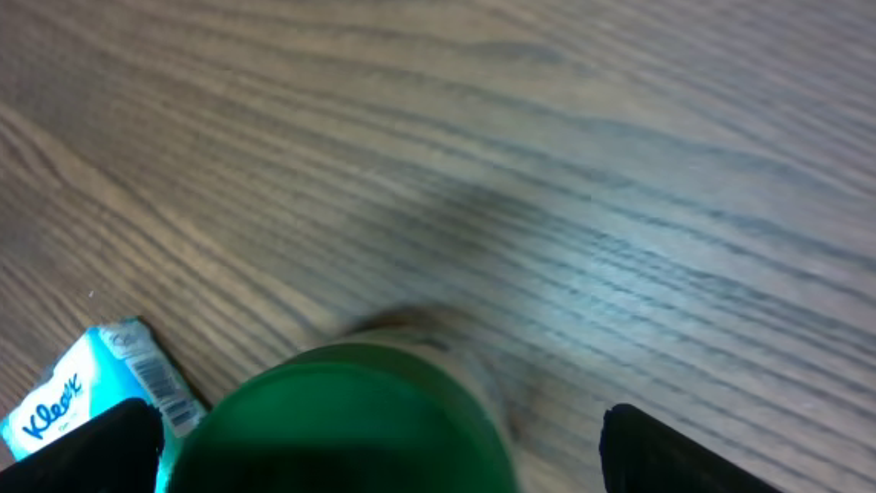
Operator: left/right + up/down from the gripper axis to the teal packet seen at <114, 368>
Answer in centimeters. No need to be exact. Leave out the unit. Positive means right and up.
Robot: -9, -3
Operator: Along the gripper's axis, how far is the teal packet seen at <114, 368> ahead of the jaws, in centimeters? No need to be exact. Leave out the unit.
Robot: 6
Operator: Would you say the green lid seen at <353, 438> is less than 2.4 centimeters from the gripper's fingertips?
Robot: yes
